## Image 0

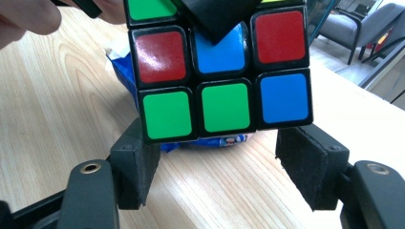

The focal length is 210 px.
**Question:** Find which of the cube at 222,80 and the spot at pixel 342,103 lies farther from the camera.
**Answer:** the spot at pixel 342,103

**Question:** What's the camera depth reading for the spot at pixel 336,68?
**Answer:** ~2547 millimetres

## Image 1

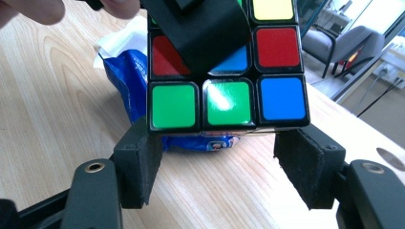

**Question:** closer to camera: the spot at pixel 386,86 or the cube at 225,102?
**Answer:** the cube at 225,102

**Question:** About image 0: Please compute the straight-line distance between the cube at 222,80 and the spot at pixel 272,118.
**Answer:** ~21 millimetres

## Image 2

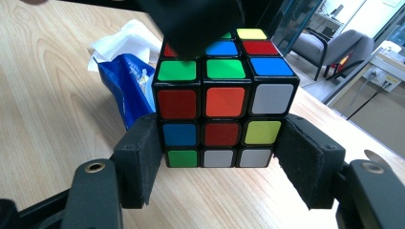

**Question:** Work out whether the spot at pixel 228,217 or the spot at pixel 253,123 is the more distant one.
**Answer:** the spot at pixel 228,217

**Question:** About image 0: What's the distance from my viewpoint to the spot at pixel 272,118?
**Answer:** ~68 millimetres

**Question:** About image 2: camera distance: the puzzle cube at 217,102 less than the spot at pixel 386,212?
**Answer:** no

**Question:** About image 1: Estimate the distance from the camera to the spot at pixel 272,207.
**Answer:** ~192 millimetres

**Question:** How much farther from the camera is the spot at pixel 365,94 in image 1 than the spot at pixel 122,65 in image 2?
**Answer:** 1116 millimetres

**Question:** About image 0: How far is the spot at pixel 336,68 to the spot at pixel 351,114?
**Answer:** ~2700 millimetres

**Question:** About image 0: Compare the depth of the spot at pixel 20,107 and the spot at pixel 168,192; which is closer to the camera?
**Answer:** the spot at pixel 168,192

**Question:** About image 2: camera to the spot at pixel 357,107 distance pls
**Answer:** ~1354 millimetres

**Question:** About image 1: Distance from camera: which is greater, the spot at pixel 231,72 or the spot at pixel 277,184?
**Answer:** the spot at pixel 277,184

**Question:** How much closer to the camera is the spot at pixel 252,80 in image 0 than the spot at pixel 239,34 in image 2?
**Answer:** 32 millimetres

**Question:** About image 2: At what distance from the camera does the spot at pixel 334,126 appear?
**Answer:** ~405 millimetres

